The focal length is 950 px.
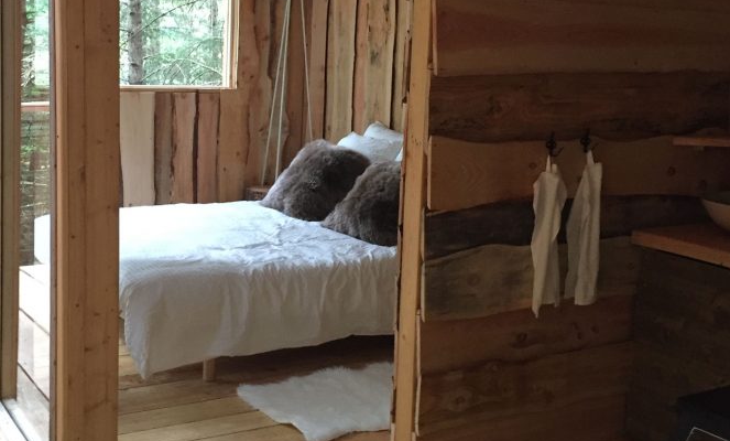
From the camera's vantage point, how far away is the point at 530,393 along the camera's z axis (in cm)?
324

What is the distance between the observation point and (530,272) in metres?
3.12

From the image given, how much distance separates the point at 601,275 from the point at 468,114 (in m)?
0.79

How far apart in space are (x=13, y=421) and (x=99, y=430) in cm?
28

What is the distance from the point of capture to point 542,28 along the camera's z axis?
2.99 meters

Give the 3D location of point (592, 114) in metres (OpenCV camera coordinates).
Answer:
(0.73, -0.34, 3.16)

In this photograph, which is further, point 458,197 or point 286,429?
point 286,429

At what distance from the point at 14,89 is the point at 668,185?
2.19m

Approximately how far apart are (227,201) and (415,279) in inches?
141

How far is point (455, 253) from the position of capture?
2966mm

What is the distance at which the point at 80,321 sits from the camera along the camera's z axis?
7.78ft

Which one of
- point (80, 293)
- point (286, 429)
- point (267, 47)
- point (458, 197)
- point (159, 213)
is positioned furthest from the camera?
point (267, 47)

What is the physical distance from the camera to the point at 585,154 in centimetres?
315

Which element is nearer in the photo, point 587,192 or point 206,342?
point 587,192

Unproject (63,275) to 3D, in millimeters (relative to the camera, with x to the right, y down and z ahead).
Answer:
(-754, 136, 2335)

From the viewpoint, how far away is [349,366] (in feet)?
13.8

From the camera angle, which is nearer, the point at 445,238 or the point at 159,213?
the point at 445,238

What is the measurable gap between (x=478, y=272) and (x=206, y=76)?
371 centimetres

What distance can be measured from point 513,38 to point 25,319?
5.41 feet

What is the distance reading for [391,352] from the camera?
4.44 meters

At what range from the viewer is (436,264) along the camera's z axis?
2925 mm

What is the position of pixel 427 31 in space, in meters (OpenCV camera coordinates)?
(0.18, -0.55, 2.83)

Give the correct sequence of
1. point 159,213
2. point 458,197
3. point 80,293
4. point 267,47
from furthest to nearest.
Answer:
1. point 267,47
2. point 159,213
3. point 458,197
4. point 80,293
